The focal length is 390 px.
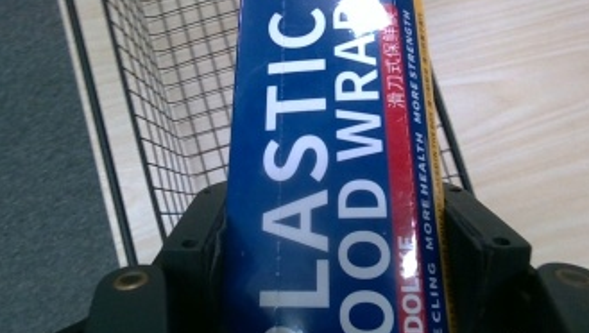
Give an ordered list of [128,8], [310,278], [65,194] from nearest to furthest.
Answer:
[310,278], [128,8], [65,194]

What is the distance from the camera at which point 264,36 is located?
0.308 ft

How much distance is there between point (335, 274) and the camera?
0.246 ft

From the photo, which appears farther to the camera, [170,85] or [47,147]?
[47,147]

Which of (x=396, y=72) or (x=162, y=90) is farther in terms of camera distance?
(x=162, y=90)

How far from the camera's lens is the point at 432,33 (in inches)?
10.98

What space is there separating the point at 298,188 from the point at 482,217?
0.124 feet

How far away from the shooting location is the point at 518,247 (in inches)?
2.66

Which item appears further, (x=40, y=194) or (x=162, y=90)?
(x=40, y=194)

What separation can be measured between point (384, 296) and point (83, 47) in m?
0.270

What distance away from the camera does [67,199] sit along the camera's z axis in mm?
938

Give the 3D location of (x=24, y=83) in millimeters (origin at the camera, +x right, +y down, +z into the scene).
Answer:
(-679, -209, 974)

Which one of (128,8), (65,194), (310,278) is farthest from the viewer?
(65,194)

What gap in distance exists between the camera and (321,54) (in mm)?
90

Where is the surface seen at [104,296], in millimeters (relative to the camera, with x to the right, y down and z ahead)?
(-31, 21, 62)

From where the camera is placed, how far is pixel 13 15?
996 mm

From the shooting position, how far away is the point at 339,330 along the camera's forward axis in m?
0.072

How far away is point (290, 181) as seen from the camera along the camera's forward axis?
0.082 metres

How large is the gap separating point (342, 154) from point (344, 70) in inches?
0.79

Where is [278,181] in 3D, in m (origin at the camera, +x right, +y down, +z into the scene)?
(-0.003, 0.003, 0.083)

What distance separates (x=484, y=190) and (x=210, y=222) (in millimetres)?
237

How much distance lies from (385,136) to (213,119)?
8.16 inches

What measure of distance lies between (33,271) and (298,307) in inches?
42.55
